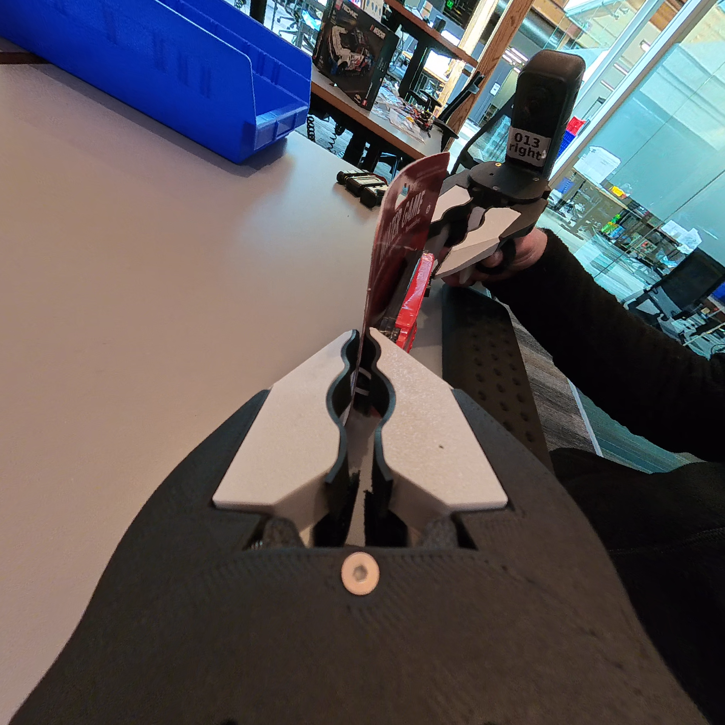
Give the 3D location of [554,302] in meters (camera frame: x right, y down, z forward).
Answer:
(0.234, -0.073, 0.370)

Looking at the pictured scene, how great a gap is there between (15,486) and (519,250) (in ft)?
1.316

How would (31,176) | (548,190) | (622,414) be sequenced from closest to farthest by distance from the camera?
(31,176)
(548,190)
(622,414)

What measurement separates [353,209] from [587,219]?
498.6cm

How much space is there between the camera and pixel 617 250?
4.046m

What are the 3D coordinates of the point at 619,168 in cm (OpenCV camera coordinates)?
(276.5, -208.2, 327.3)

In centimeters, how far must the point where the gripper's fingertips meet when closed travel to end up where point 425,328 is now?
19.5

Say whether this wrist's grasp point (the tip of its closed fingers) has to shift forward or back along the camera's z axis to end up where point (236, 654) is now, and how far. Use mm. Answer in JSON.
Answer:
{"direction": "back", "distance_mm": 111}

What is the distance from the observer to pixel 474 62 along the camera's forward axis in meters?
2.005

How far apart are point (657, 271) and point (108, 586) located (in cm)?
553.5

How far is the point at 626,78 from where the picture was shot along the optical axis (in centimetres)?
288.1

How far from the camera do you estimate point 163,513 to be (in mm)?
62

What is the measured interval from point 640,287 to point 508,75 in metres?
3.363

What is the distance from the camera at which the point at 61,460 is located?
0.452ft

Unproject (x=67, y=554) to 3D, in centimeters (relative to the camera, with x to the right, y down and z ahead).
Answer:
(-11.8, 7.6, 12.1)

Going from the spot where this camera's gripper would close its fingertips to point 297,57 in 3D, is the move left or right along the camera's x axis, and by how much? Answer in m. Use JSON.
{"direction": "left", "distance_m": 0.093}

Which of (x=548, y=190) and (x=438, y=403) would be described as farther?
(x=548, y=190)

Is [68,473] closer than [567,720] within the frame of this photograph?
No

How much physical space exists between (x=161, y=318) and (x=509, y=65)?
612.1 centimetres

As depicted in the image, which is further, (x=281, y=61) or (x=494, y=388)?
(x=281, y=61)

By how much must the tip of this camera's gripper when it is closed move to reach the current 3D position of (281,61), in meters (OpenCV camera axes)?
(-0.117, -0.421, 0.290)

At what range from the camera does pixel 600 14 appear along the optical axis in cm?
397.0

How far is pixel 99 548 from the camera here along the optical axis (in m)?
0.126

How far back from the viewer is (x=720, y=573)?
19.9cm

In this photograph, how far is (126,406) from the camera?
16.2cm

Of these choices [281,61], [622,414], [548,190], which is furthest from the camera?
[281,61]

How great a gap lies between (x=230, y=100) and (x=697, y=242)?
445.6 centimetres
